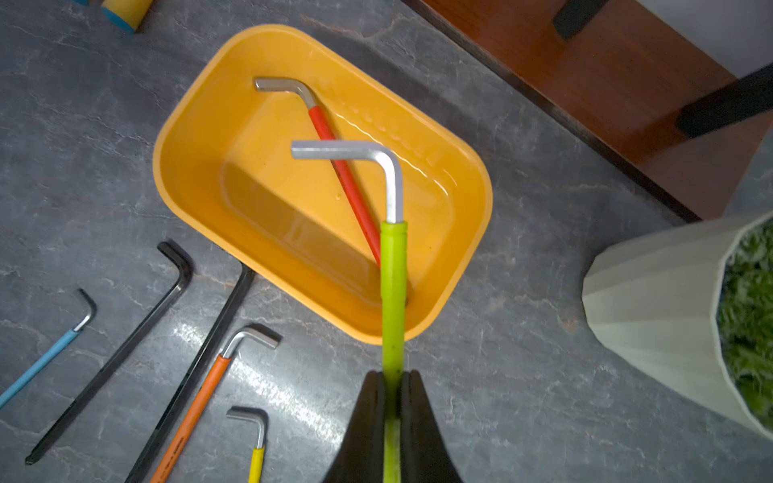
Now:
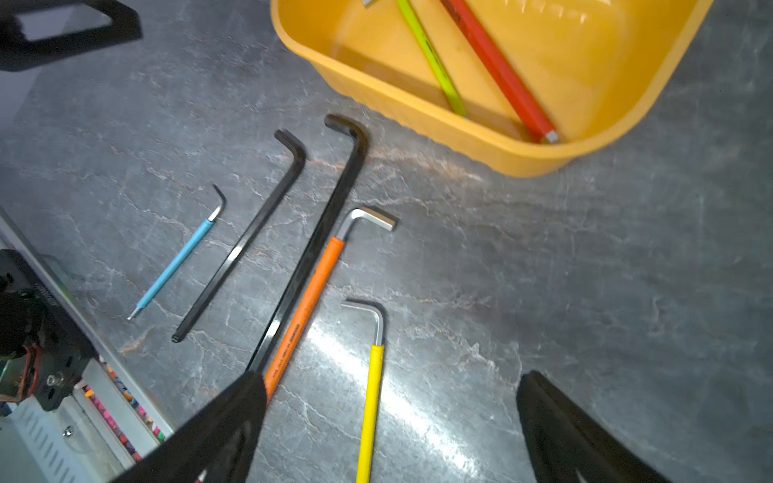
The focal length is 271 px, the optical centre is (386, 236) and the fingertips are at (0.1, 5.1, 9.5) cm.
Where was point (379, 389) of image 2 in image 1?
[259, 480]
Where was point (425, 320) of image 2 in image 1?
[301, 422]
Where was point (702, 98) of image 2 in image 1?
[489, 264]
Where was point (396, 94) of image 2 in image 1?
[257, 268]
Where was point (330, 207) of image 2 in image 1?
[218, 323]
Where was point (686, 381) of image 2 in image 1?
[462, 449]
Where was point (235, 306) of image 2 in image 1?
[110, 419]
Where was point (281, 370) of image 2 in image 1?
[164, 480]
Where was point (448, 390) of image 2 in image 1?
[316, 474]
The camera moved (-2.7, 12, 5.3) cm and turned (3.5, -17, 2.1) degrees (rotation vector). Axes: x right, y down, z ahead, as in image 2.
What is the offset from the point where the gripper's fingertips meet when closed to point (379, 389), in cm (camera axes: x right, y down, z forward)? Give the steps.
Same point in image 1: (259, 480)
Lens distortion: small, but non-square pixels can throw off triangulation
Depth by eye ≈ 19.9 cm
Right of the camera ≈ -0.5 cm
Down from the camera ≈ 10.5 cm
From the fingertips = (right, down, depth) - fingertips = (-0.5, 10.5, 19.9) - (0.1, 5.1, 9.5) = (-0.6, 5.4, 10.4) cm
Between the fingers? no
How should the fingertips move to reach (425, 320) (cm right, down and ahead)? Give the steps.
Same point in image 1: (301, 422)
Lens distortion: small, but non-square pixels can throw off triangulation
Depth by eye ≈ 20.0 cm
Right of the camera ≈ 2.9 cm
Down from the camera ≈ 5.8 cm
From the fingertips = (right, down, depth) - fingertips = (2.9, 5.8, 20.0) - (0.1, 5.1, 9.5) = (2.8, 0.7, 10.5) cm
Between the fingers? no
